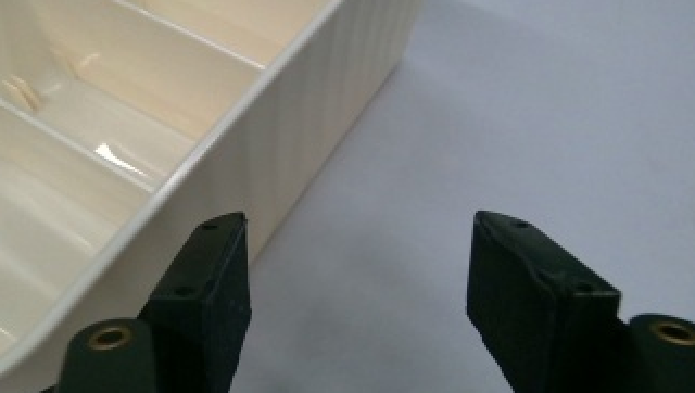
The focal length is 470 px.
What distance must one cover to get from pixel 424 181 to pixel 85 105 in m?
0.154

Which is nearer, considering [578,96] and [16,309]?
[16,309]

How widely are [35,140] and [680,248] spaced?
24.6 cm

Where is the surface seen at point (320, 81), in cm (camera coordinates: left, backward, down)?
(0.8, -13.7, -3.3)

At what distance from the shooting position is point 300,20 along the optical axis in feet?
0.632

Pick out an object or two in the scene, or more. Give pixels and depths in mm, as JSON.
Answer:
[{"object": "tray wall", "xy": [316, 116], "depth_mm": 151}]

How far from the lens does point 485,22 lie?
0.881 ft

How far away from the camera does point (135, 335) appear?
6.1 centimetres

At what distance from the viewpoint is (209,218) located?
0.095 metres

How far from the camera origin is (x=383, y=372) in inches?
6.39

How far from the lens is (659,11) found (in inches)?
11.41

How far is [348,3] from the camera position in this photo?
12.6 cm

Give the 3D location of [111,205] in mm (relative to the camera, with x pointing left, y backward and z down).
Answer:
(80, -155, 3)

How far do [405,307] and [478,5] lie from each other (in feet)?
0.616

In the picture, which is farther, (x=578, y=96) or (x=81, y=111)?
(x=578, y=96)

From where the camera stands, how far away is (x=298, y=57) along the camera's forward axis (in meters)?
0.112

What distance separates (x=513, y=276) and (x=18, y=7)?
0.677 feet

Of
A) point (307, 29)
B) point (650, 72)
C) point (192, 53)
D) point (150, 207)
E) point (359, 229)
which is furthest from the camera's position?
point (650, 72)
